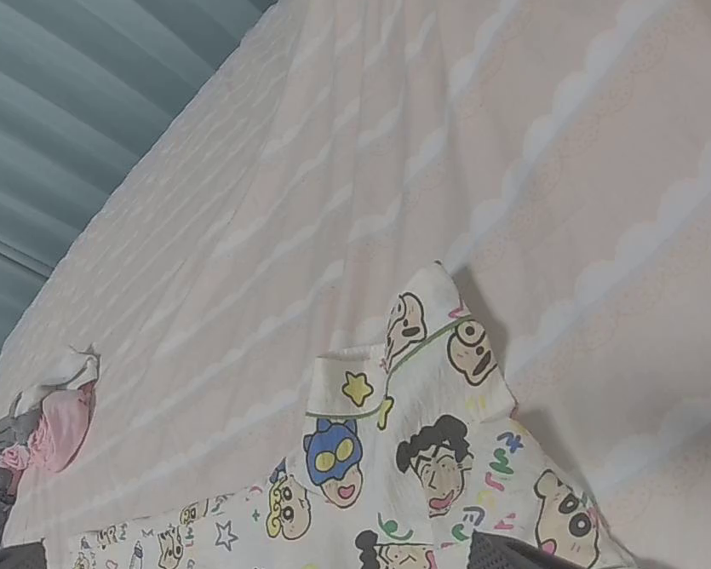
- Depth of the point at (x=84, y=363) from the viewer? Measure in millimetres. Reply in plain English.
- Maybe 621 mm.
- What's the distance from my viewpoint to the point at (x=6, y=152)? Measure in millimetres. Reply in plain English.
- I'd say 1122 mm.
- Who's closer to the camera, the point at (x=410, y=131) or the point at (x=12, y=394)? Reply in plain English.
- Closer: the point at (x=410, y=131)
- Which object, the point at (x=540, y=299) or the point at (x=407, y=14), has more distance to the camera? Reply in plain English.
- I'd go with the point at (x=407, y=14).
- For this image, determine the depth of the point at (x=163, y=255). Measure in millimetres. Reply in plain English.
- 652 mm, roughly.
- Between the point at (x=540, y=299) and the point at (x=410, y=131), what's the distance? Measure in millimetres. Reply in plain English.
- The distance is about 167 mm.
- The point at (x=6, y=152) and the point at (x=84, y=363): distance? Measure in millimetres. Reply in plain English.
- My estimate is 1021 mm.
